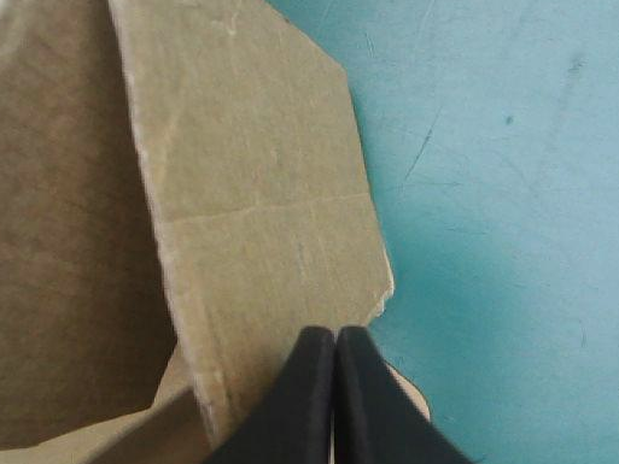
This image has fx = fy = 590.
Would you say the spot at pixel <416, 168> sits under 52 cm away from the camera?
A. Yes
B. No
A.
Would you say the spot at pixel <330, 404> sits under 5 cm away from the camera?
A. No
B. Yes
A.
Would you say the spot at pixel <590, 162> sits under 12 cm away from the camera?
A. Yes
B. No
B.
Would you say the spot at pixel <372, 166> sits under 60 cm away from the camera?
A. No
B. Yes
B.
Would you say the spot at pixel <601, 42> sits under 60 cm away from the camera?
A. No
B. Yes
B.
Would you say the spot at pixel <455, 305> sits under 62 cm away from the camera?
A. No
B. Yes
B.
